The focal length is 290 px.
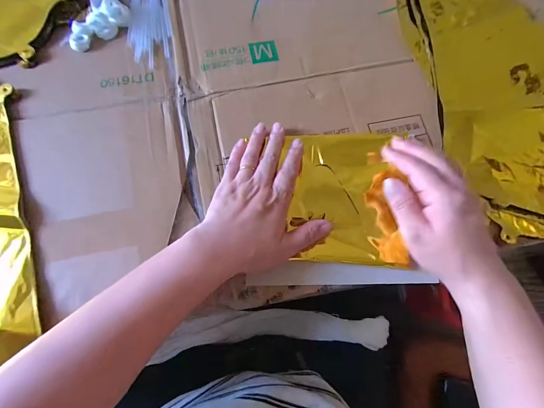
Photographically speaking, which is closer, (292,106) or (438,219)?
(438,219)

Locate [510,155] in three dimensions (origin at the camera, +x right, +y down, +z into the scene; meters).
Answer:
(0.267, -0.055, 0.334)

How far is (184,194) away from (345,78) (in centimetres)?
23.8

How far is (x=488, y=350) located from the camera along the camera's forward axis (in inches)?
9.70

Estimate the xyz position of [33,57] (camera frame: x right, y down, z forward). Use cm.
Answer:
(-30.1, -18.5, 35.1)

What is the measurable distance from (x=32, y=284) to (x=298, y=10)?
445 mm

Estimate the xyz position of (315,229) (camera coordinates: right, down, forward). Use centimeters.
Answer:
(4.2, 2.4, 28.0)

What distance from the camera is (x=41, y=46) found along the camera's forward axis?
35.5 centimetres

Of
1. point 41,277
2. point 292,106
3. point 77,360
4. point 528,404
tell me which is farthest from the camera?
point 292,106

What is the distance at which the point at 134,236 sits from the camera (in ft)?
0.956

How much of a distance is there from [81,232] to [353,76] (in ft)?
1.168

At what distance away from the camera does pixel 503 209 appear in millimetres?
313

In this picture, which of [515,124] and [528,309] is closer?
[528,309]

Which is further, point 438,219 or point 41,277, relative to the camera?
point 41,277

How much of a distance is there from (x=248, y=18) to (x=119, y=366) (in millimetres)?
417

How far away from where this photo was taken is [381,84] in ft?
1.165

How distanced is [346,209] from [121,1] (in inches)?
15.52

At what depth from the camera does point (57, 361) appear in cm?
19.6

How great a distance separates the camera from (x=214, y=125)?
0.331 meters

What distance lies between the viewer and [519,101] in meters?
0.357

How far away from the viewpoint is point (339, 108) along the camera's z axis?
13.55 inches

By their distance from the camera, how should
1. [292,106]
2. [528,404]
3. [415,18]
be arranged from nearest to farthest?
[528,404]
[292,106]
[415,18]

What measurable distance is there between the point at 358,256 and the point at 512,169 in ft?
0.664
